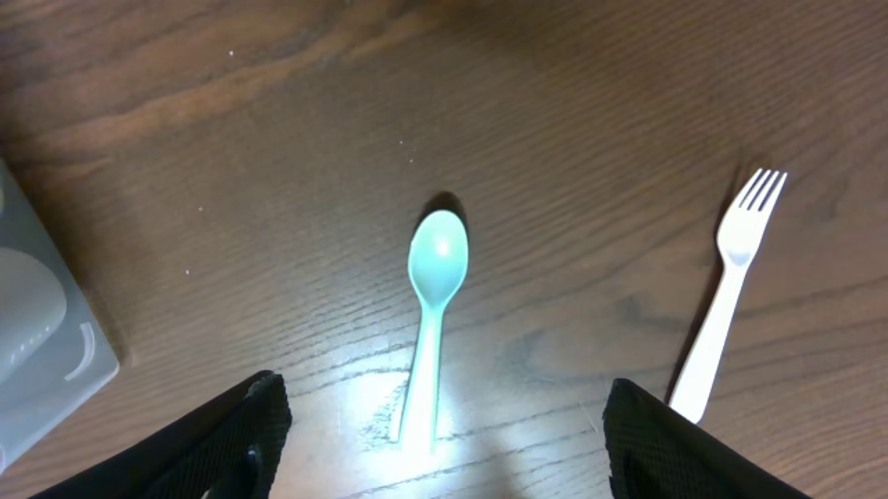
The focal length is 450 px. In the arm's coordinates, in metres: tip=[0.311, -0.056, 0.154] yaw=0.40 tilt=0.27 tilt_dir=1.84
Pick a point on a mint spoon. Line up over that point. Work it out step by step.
Mint spoon: pixel (433, 300)
Spot straight below the gripper: (431, 265)
Offset right in the image ~ 0.001 m
Offset up in the image ~ -0.019 m
Image right, in the arm's axes = (cos(yaw), sin(yaw)) = (cos(0.40), sin(0.40)) = (0.921, 0.389)
Image up, in the arm's axes = (-sin(yaw), cos(yaw)) = (-0.389, 0.921)
Move = offset right * image right + offset up * image up = 0.001 * (0.921, 0.389) + (-0.019) * (-0.389, 0.921) = (0.008, -0.017) m
Target = tip + move = (0.311, -0.056) + (0.008, -0.017) = (0.319, -0.073) m
Distance to move = sqrt(0.008**2 + (-0.017)**2) = 0.019 m
Lined up to begin with (within 0.02 m)? 0.019 < 0.02, so yes
